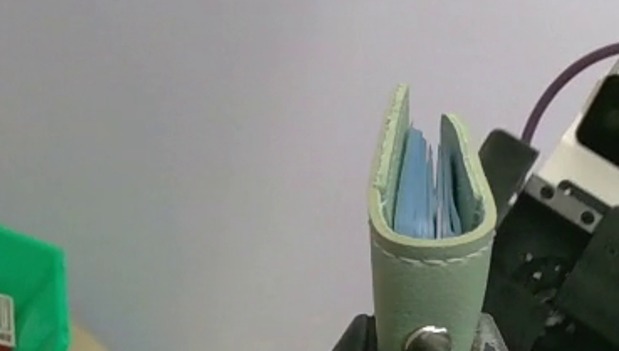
> I need the actual distance from the point at (133, 195) to the point at (311, 272), not the on-screen one.
Just about 21.7 cm.
> Estimate the camera's range to the point at (175, 272).
I'd estimate 84.7 cm.
> Estimate, in the real 3D scene, the distance from the point at (175, 272) to the point at (32, 192).
18.8 cm
> The point at (168, 182): less than 190 cm from camera?
Yep.
